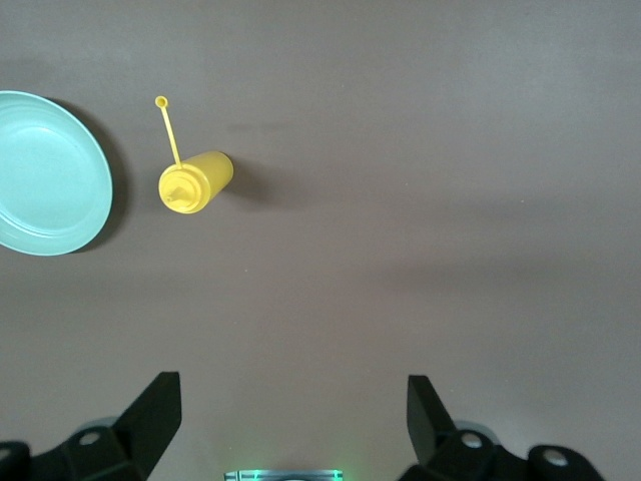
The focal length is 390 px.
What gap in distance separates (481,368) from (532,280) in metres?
0.15

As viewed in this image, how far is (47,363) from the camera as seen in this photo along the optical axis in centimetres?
57.4

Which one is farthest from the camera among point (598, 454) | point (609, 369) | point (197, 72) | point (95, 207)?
point (598, 454)

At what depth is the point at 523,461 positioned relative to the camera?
0.334 ft

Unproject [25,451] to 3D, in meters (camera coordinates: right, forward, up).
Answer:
(-0.081, 0.105, -0.057)

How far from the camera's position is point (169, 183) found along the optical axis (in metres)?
0.35

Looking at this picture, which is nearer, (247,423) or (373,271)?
(373,271)

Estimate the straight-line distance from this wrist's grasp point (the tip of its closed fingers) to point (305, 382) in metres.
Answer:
0.45

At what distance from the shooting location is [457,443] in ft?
0.34

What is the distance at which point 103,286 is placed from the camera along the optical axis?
21.18 inches

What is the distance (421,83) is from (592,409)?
0.57m

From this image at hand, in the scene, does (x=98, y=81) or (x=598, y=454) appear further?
(x=598, y=454)

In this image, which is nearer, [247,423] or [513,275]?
[513,275]

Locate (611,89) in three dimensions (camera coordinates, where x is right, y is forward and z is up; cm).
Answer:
(34.9, 46.4, 18.5)

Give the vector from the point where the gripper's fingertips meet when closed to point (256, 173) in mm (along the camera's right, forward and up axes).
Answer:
(-73, 328, 146)

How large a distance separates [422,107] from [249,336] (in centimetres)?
38.7

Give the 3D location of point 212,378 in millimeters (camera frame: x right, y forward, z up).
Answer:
(-167, 584, -206)

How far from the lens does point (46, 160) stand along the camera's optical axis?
0.48 metres

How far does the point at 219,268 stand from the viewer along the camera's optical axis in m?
0.53

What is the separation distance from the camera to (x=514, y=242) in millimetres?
522

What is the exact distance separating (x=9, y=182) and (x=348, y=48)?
0.46 meters

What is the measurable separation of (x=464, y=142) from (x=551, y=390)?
411 millimetres

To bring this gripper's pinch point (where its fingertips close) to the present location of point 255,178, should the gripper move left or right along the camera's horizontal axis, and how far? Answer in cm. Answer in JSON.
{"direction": "left", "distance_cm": 7.5}

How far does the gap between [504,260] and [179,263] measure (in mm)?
444

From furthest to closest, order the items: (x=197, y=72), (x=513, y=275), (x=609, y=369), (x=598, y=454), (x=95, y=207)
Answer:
(x=598, y=454) → (x=609, y=369) → (x=513, y=275) → (x=95, y=207) → (x=197, y=72)

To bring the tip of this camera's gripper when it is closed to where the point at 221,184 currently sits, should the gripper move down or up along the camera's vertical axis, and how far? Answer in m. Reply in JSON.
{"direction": "up", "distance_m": 0.123}

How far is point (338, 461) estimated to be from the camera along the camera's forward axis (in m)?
0.63
